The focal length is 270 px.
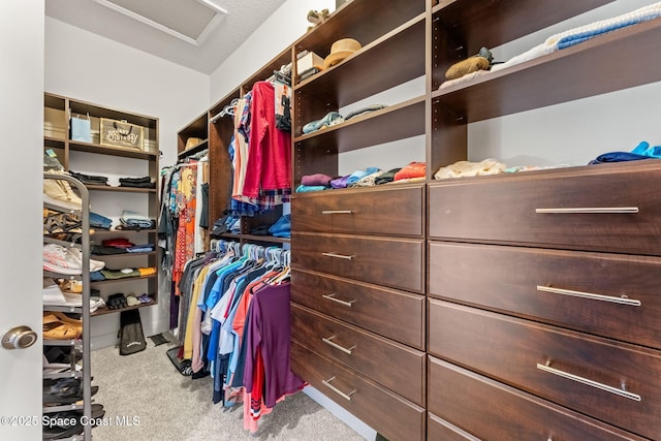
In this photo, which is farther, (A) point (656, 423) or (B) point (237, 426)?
(B) point (237, 426)

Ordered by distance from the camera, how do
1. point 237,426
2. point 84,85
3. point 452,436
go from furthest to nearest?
point 84,85 → point 237,426 → point 452,436

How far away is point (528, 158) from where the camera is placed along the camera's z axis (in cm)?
103

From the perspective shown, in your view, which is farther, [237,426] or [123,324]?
[123,324]

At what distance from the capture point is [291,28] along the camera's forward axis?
2.12m

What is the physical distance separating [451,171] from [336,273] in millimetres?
636

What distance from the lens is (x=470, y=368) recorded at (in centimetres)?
83

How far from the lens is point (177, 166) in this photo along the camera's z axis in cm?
275

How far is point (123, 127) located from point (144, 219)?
0.92m

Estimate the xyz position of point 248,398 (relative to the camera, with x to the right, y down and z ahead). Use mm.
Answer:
(-424, 916, 1407)

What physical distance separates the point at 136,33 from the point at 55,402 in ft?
9.85

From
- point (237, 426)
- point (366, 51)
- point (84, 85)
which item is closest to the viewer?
point (366, 51)

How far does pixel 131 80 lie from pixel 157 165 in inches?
36.7

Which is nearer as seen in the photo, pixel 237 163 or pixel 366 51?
pixel 366 51

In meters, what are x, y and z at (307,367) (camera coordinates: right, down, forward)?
(-0.12, 0.75, 1.39)

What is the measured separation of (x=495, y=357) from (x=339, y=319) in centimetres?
62

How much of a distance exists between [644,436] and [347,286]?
863 millimetres

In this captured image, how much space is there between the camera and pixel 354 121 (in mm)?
1206

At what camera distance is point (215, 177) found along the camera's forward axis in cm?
237

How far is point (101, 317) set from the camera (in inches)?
108

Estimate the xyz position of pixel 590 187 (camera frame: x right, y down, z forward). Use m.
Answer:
(0.61, -0.08, 0.64)

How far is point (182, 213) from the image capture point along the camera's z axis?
2.63m

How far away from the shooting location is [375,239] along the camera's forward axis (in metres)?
1.07
